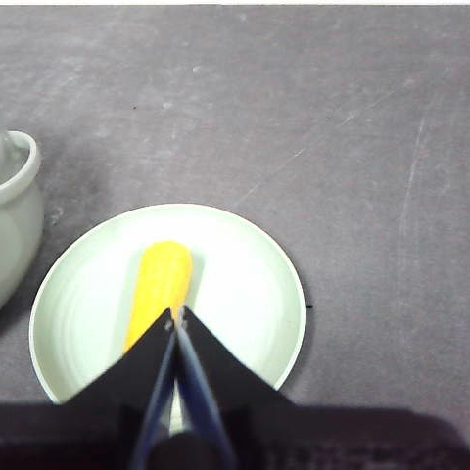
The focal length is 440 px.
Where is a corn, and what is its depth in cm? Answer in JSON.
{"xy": [164, 276], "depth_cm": 32.4}
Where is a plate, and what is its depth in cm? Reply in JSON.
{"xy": [246, 296], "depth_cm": 34.7}
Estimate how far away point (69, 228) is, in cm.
42.4
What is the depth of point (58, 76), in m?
0.618
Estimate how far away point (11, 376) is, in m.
0.331
